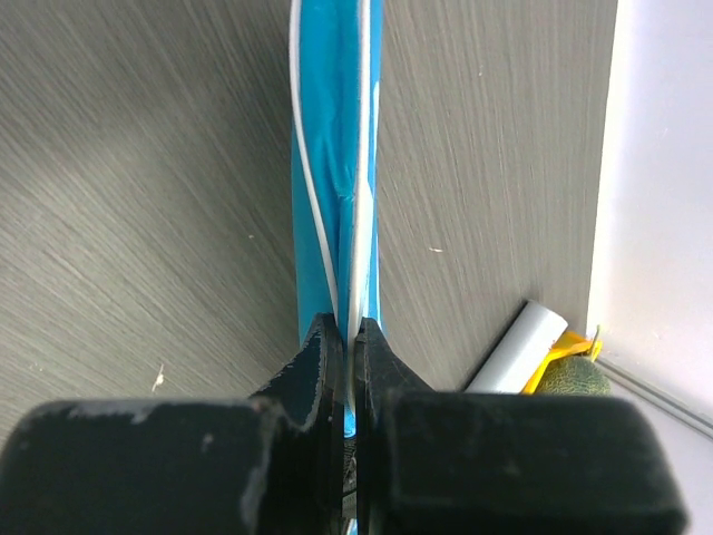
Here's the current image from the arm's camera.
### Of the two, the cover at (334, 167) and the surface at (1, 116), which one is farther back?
As for the cover at (334, 167) and the surface at (1, 116), the farther away is the surface at (1, 116).

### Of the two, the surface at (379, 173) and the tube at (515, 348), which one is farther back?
As for the surface at (379, 173) and the tube at (515, 348), the farther away is the tube at (515, 348).

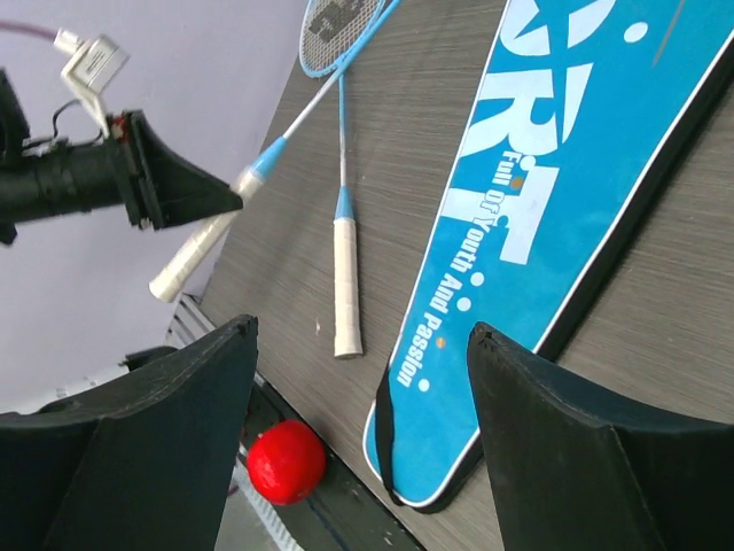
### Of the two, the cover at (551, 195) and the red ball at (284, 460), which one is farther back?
As for the cover at (551, 195) and the red ball at (284, 460), the farther away is the red ball.

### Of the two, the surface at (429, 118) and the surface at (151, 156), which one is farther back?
As for the surface at (429, 118) and the surface at (151, 156), the farther away is the surface at (429, 118).

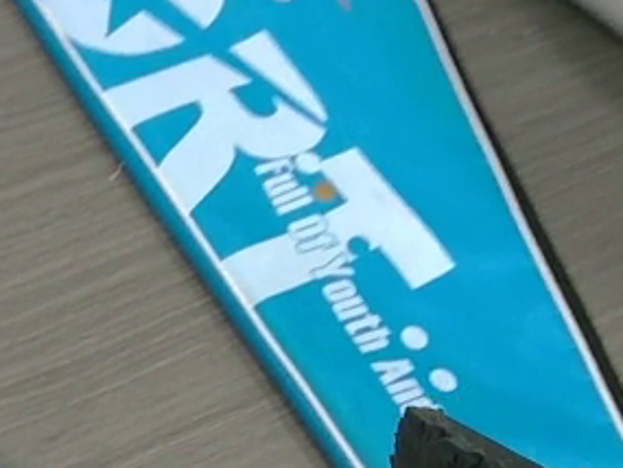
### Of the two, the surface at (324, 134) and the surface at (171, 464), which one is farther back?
As for the surface at (324, 134) and the surface at (171, 464), the farther away is the surface at (324, 134).

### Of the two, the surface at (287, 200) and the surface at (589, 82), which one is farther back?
As for the surface at (287, 200) and the surface at (589, 82), the farther away is the surface at (589, 82).

